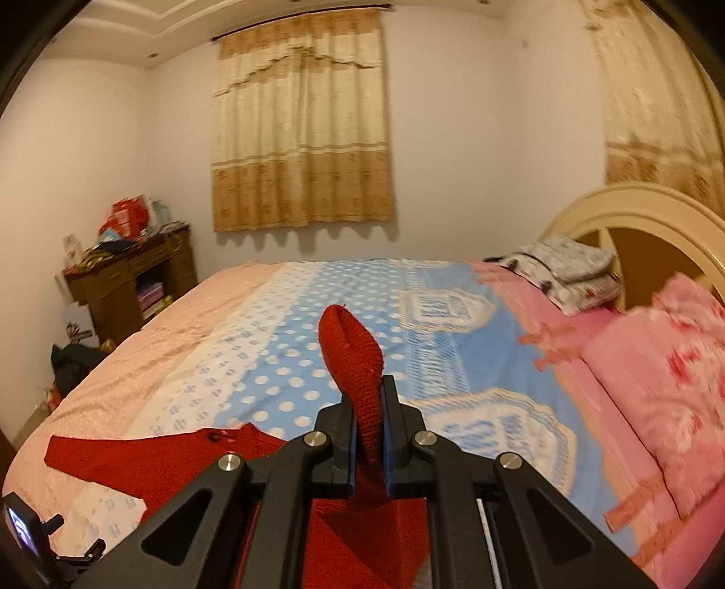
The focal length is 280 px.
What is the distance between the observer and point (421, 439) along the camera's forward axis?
3.06 inches

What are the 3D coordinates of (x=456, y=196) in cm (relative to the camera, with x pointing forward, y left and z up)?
(192.4, -70.5, 88.2)

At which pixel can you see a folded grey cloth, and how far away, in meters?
[566,272], 0.886 meters

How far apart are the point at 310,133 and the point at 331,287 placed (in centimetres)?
143.1

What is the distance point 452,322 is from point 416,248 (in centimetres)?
143.1

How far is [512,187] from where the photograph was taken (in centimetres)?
182.5

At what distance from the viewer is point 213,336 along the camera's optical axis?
76.6 centimetres

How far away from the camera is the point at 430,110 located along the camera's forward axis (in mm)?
1648

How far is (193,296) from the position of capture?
1060 millimetres

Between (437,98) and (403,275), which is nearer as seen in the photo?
(403,275)

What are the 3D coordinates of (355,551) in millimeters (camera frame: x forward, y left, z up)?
(259, 13, -308)

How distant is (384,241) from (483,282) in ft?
3.855

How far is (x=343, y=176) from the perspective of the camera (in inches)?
74.23

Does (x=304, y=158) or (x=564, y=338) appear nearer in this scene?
(x=564, y=338)

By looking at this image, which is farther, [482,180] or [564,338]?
[482,180]

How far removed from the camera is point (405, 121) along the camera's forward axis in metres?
1.712

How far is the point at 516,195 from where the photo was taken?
180.5cm

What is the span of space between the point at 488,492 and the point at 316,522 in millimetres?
356

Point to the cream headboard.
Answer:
[635,213]
